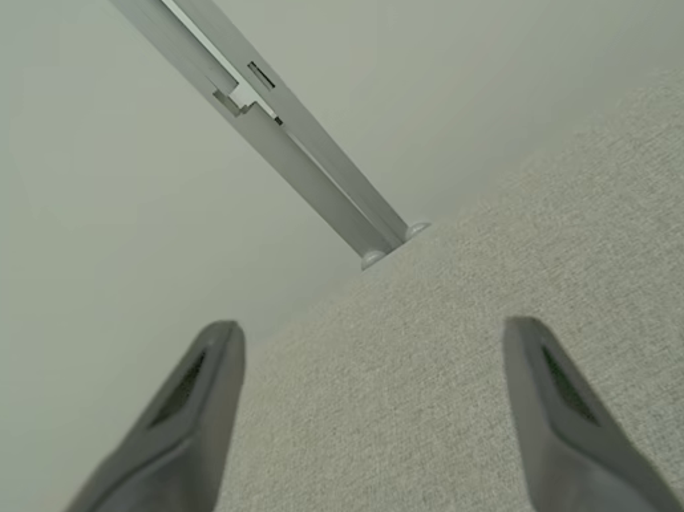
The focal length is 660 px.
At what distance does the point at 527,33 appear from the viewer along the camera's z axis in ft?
2.214

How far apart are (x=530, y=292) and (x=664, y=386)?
99 millimetres

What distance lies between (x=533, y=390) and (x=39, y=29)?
29.58 inches

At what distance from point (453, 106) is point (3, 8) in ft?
1.600

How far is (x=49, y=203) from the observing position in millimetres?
810

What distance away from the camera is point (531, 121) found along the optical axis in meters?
0.722

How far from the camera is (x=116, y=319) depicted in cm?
89.7

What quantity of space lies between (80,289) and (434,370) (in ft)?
2.210

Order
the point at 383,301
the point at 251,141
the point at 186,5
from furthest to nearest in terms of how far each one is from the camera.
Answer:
the point at 251,141 → the point at 186,5 → the point at 383,301

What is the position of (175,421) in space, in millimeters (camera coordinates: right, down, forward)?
(-22, 22, 86)

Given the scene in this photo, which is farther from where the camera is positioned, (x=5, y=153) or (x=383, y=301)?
(x=5, y=153)

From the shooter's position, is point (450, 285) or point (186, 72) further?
point (186, 72)

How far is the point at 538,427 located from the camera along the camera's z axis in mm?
88

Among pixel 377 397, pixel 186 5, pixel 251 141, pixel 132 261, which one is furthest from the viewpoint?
pixel 132 261

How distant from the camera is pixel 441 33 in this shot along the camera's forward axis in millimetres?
679

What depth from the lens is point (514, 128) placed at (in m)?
0.727

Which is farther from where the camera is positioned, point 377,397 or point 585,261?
point 377,397

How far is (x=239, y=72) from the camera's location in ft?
2.334

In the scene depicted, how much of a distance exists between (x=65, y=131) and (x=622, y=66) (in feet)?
2.028

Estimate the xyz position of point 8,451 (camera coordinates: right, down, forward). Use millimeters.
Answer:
(-537, 318, 1042)

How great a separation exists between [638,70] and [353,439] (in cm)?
54.7

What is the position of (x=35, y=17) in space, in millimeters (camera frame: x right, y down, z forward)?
(-322, -250, 698)

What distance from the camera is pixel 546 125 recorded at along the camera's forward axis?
2.364 ft
